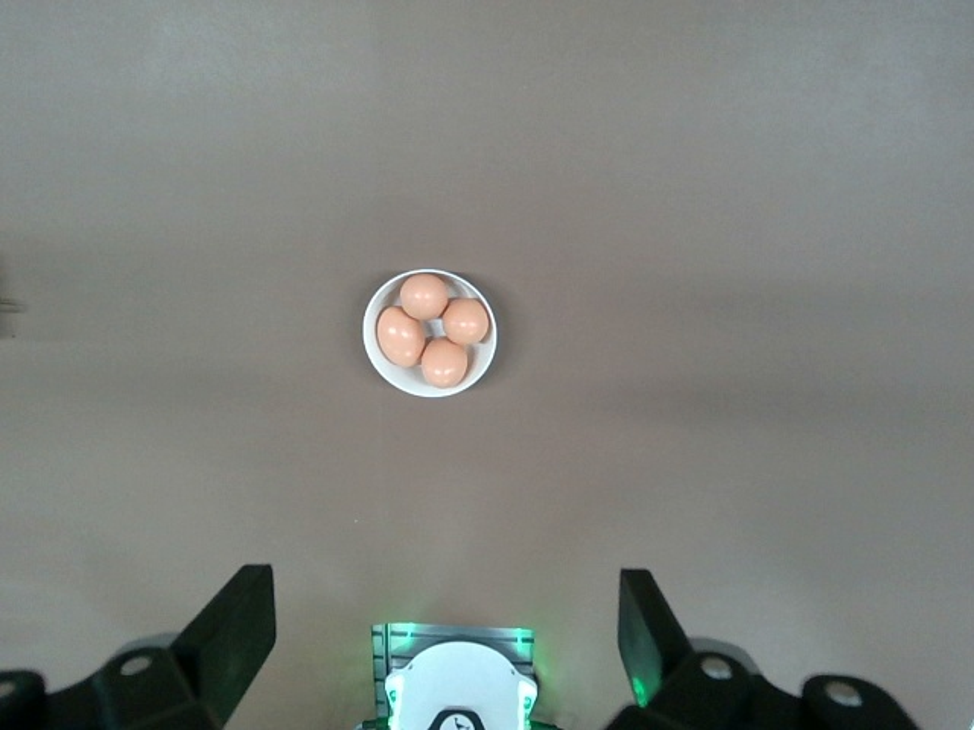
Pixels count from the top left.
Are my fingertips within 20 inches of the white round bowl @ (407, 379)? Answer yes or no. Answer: yes
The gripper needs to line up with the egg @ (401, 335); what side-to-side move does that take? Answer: It comes to 2.6 inches to the left.
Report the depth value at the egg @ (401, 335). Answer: Its depth is about 20.7 inches.
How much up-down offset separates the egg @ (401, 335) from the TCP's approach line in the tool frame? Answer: It's 1.8 inches up.
